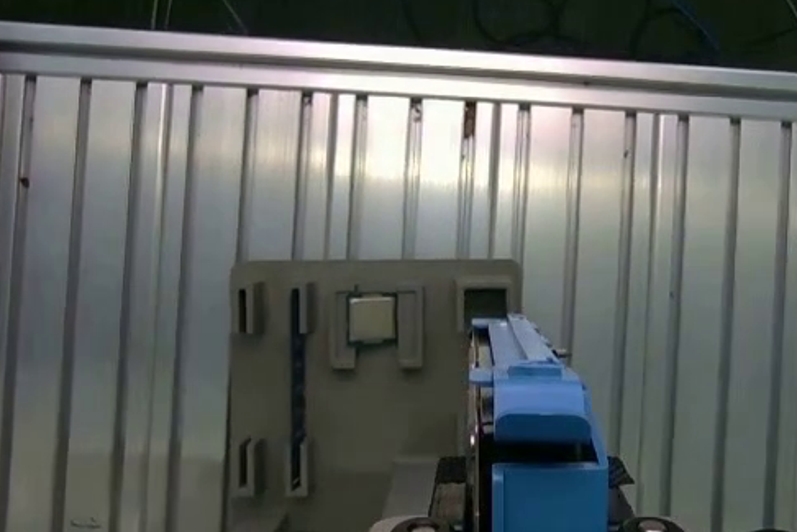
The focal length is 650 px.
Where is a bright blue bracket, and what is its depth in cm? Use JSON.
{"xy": [546, 506], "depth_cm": 11.5}
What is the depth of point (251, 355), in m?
0.463
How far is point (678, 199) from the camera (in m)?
0.491
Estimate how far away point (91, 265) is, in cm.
46.6
